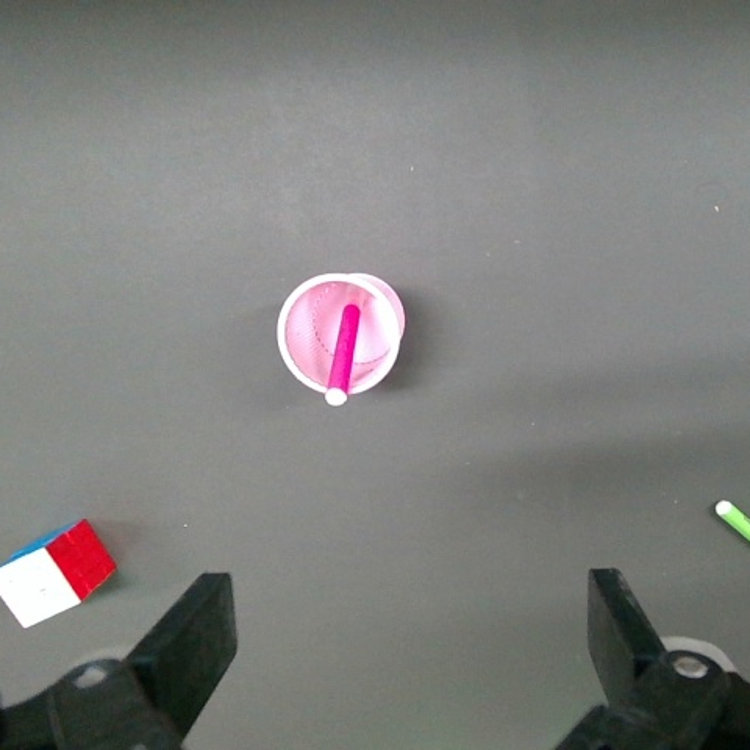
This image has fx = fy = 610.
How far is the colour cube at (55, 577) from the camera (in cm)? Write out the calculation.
Real size ≈ 6.7 cm
Opposite edges: (33, 542), (73, 605)
Apparent size = √((73 - 33)² + (605 - 542)²) = 75 px
Distance from the camera = focal length × real size / apparent size = 610 × 6.7 / 75 = 54.5 cm
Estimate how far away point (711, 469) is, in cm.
56.8
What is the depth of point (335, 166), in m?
0.512
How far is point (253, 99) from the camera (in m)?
0.500
